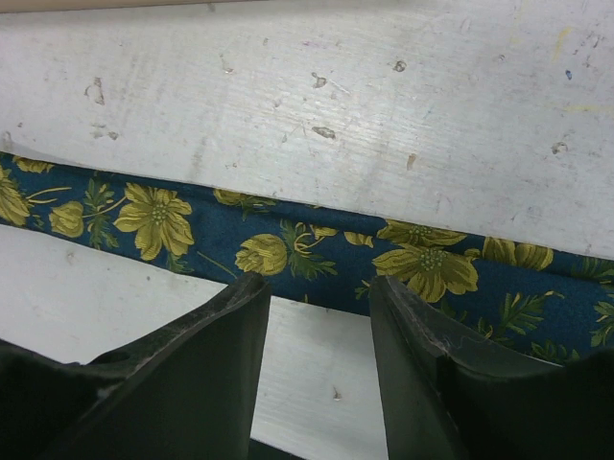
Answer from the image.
Q1. Give me the depth of the spot at (153,141). A rough figure will do.
A1. 0.21 m

Q2. By how much does the camera's distance to the spot at (2,147) exceed its distance to the spot at (453,29)? A rough figure will do.
A2. 0.05 m

Q3. What distance is the spot at (362,221) from the camera at? A rough figure will do.
A3. 0.19 m

Q4. What's the camera depth reading for the spot at (190,330)? A rough figure will do.
A4. 0.09 m

Q5. Tell me the distance from the camera to the spot at (20,411). A rough figure will do.
A5. 0.03 m

